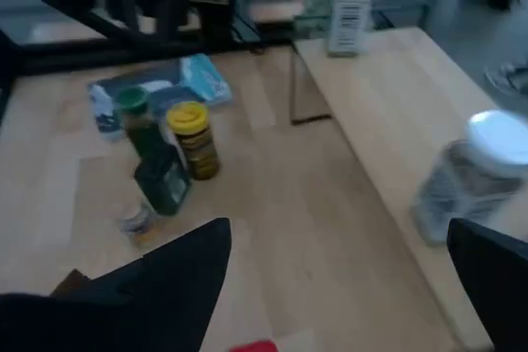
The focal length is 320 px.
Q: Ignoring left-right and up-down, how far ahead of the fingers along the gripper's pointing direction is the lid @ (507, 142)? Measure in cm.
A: About 8.6 cm.
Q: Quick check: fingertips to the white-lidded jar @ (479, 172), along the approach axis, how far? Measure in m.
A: Looks like 0.086 m.
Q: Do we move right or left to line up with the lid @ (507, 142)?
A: The answer is right.
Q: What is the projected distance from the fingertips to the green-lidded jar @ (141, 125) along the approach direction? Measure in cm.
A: The green-lidded jar @ (141, 125) is 31.6 cm ahead.
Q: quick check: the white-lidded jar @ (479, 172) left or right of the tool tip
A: Going by the photo, right.
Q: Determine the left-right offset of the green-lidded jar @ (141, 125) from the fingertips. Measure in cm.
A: 23.3 cm left.
